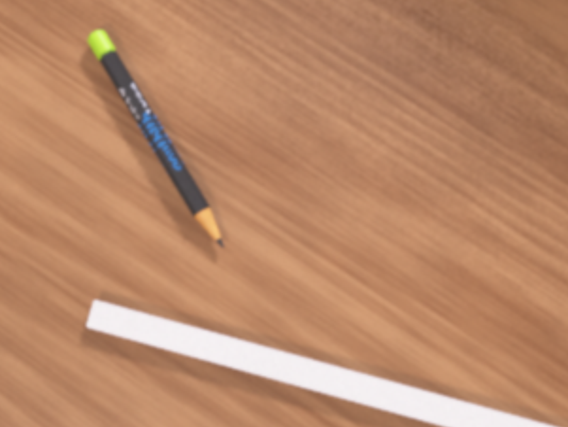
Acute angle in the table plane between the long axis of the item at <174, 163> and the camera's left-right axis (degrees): 58°
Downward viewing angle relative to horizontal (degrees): 82°
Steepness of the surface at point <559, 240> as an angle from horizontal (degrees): 0°
